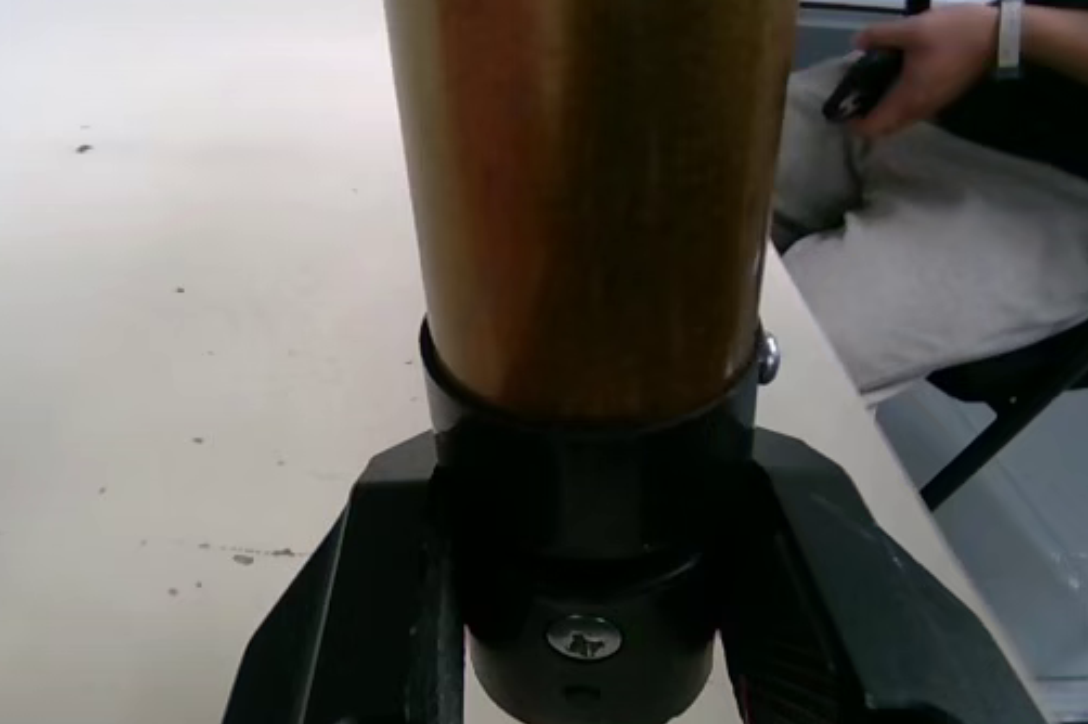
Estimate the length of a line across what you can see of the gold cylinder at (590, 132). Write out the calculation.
True size ≈ 2.7 cm
Edges: (404, 132), (776, 132)
Size in pixels = 776 − 404 = 372 px
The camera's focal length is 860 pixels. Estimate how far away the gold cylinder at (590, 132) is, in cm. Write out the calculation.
Depth = focal length × true size ÷ size in pixels = 860 × 2.7 ÷ 372 = 6.2 cm
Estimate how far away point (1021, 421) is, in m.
0.84
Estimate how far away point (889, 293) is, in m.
0.79
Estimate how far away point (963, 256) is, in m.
0.79
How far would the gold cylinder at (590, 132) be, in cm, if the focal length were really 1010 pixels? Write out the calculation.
Depth = focal length × true size ÷ size in pixels = 1010 × 2.7 ÷ 372 = 7.3 cm
